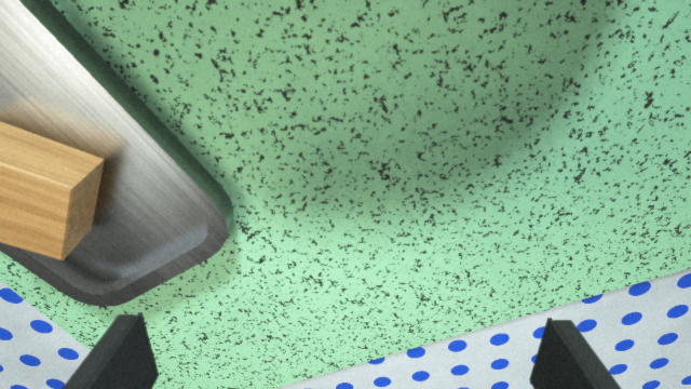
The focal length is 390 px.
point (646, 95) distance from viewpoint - 0.125 m
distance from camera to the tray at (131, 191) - 0.136 m
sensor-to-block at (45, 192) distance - 0.114 m
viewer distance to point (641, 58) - 0.119 m
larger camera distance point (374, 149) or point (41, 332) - point (41, 332)
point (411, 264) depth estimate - 0.162 m
